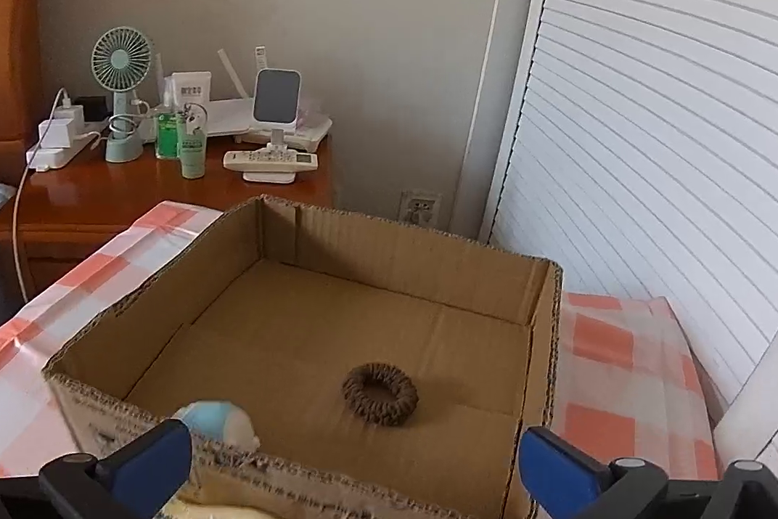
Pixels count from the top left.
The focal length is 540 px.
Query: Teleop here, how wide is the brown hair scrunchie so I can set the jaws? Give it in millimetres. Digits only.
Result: 46
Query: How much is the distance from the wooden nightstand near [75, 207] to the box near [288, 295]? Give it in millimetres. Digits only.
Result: 415
